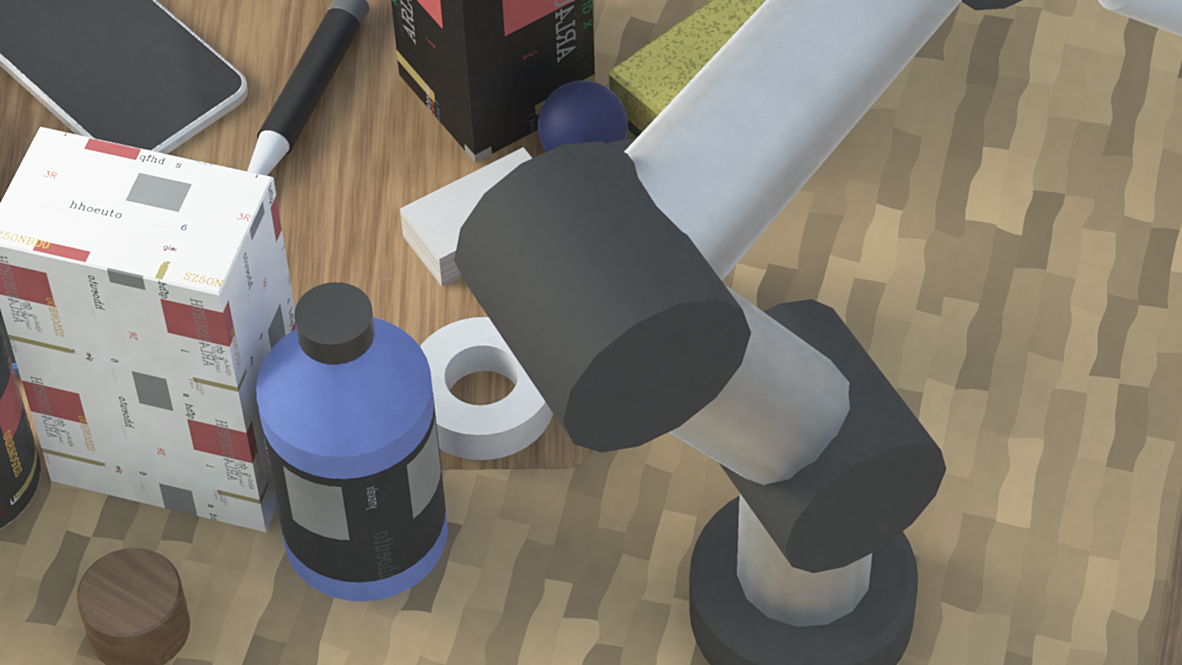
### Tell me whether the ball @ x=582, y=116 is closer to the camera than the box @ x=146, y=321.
Nope.

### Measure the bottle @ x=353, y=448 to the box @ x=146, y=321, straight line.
0.3 feet.

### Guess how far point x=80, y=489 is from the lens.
4.3 feet.

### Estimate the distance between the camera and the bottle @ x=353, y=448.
3.9 feet.

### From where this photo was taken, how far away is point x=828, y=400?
3.6 feet.

